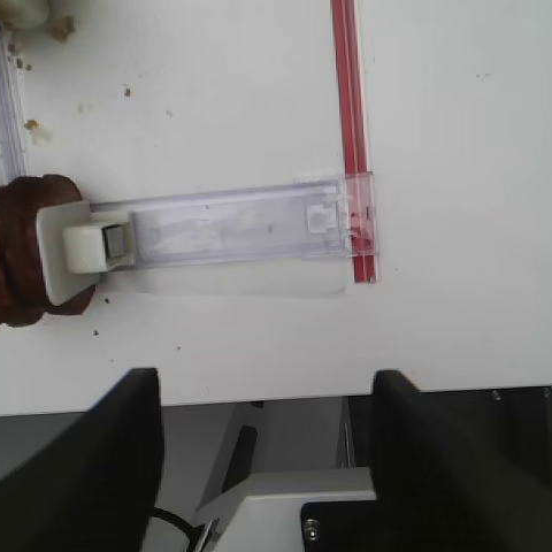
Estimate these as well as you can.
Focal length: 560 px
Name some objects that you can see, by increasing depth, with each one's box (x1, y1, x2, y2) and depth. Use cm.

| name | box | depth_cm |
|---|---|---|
| white plastic clip | [36, 201, 136, 305] | 23.3 |
| red strip | [331, 0, 376, 283] | 25.1 |
| clear plastic box | [92, 174, 377, 268] | 26.5 |

